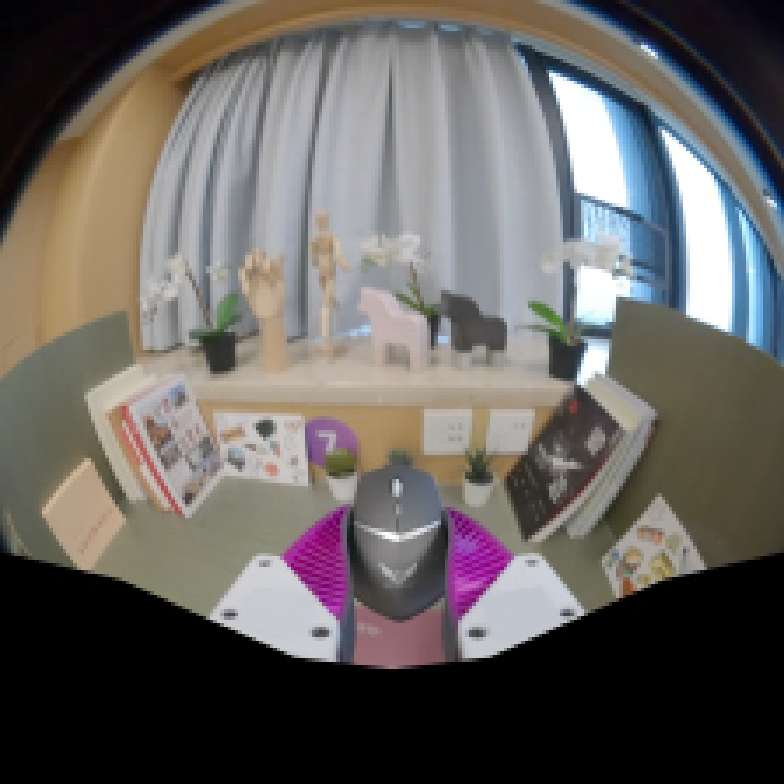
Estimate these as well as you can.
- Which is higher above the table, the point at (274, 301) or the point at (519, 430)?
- the point at (274, 301)
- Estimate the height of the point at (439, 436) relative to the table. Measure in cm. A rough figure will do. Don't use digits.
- twelve centimetres
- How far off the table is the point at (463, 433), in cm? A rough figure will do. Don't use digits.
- twelve centimetres
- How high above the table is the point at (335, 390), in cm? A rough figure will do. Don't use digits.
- twenty centimetres
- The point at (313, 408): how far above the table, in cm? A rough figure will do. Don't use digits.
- sixteen centimetres
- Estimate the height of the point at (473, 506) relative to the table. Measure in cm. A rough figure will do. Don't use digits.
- zero centimetres
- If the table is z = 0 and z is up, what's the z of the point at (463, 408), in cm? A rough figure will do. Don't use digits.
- seventeen centimetres
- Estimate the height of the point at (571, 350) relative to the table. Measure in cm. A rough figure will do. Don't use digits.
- twenty-eight centimetres
